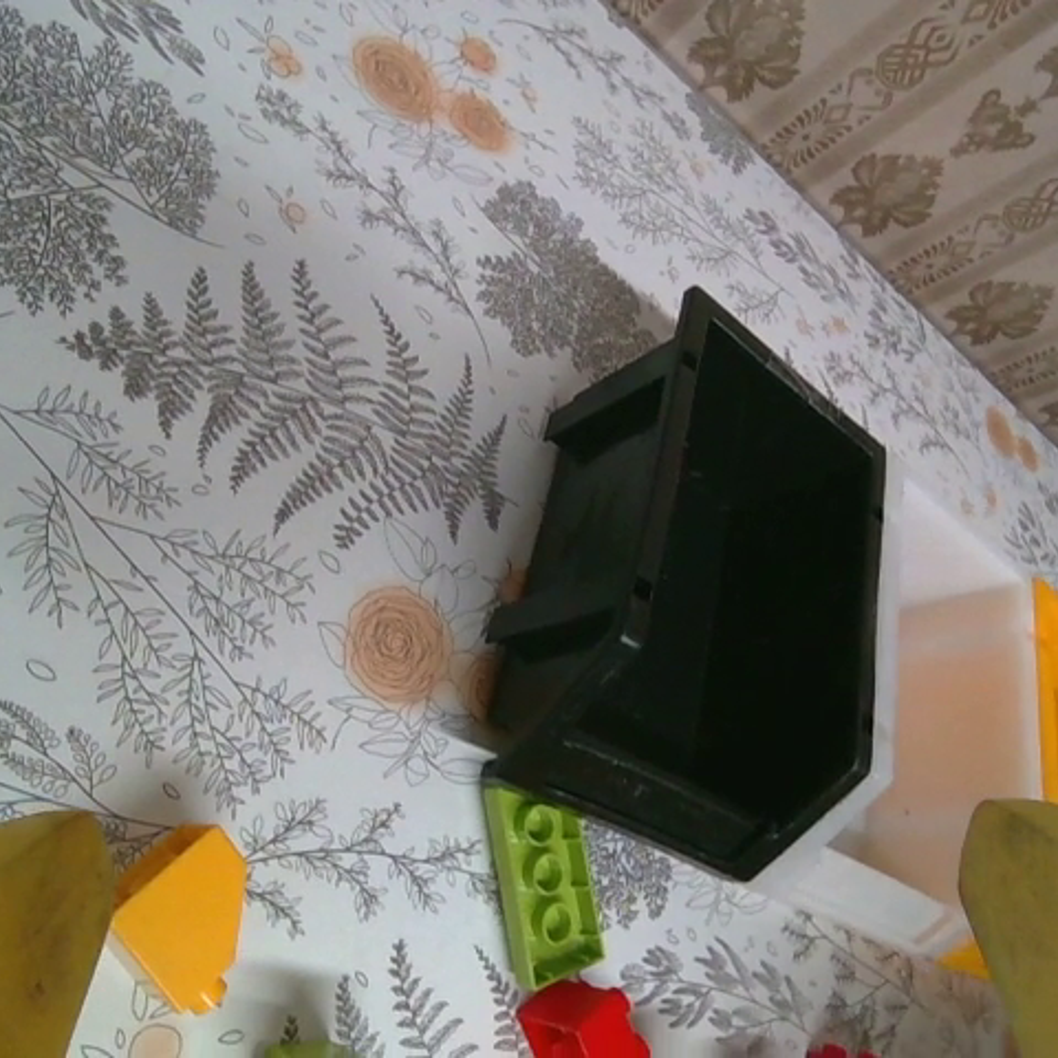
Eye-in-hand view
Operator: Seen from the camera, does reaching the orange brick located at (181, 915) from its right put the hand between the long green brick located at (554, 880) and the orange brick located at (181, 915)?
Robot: Yes
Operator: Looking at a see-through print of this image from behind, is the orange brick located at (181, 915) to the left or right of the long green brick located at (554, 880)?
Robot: Right
